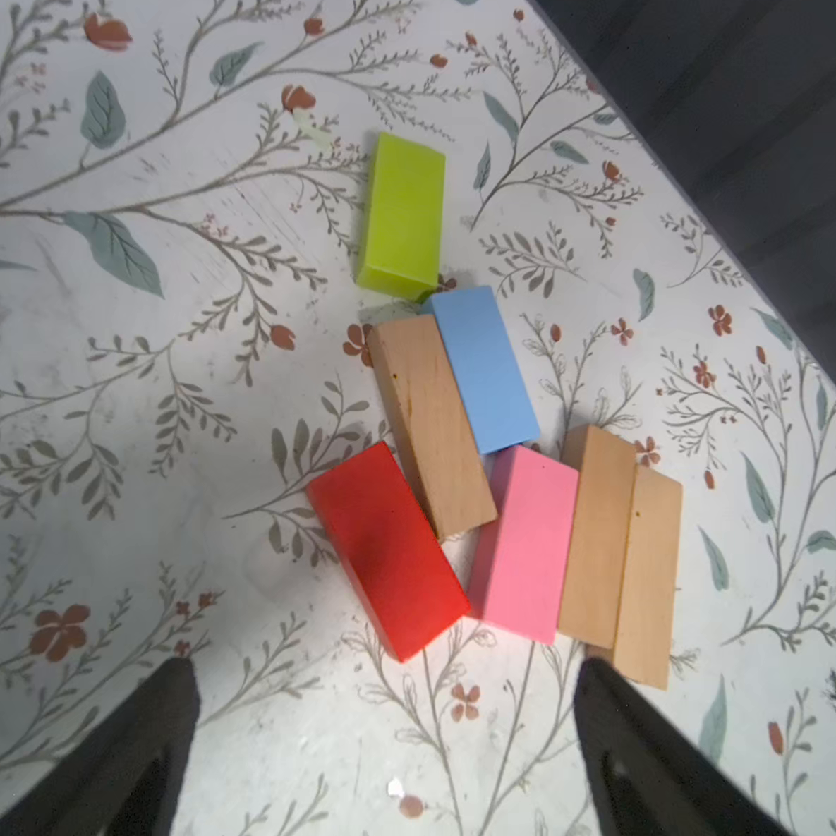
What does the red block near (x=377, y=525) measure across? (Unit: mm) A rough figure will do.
31
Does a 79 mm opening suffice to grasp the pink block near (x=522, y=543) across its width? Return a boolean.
true
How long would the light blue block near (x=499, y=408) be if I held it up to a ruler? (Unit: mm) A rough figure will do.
60
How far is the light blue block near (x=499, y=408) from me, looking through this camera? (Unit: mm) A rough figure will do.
179
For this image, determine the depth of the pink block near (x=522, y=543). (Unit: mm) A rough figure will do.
168
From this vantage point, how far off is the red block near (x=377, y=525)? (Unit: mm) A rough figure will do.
154
